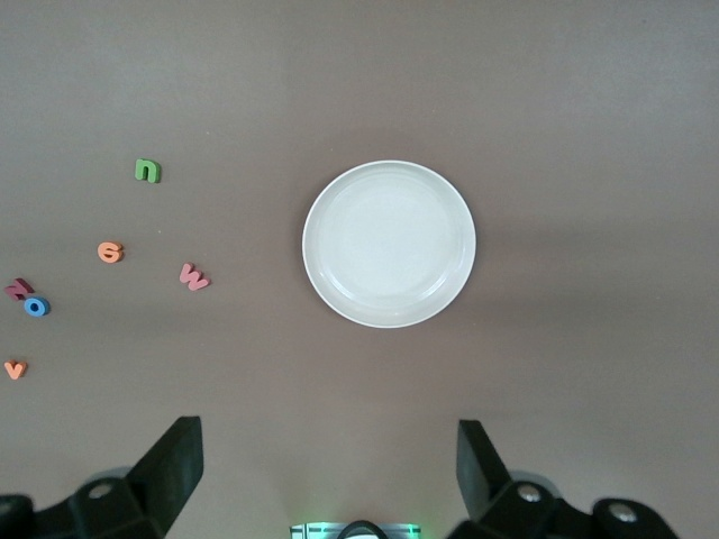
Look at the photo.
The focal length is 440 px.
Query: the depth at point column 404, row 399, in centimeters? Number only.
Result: 58.7
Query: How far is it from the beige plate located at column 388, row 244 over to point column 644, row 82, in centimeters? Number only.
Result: 32.9
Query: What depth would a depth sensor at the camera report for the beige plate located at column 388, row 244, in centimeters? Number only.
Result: 51.9
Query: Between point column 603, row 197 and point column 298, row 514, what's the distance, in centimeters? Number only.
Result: 60.8
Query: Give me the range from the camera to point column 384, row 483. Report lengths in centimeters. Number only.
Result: 62.9
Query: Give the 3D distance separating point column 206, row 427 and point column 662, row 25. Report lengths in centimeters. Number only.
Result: 73.0
